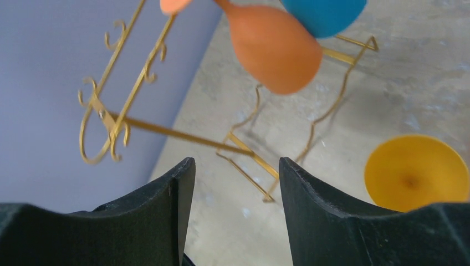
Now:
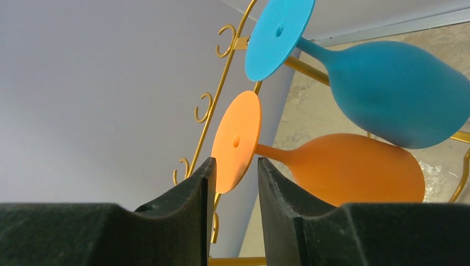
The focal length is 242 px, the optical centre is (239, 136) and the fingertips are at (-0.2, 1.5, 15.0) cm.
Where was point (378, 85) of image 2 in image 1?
out of view
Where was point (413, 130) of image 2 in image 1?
[323, 16]
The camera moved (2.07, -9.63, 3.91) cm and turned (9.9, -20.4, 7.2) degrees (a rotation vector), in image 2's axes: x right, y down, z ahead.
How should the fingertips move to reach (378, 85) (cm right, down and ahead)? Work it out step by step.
In image 1: out of view, so can't triangulate
Depth ≈ 17.0 cm
Right of the camera ≈ 9.9 cm
Down from the camera ≈ -3.7 cm
From the fingertips = (right, down, depth) - fingertips = (9.9, -3.7, 17.0) - (-0.2, 1.5, 15.0) = (10.1, -5.2, 2.0) cm
Between the fingers? no
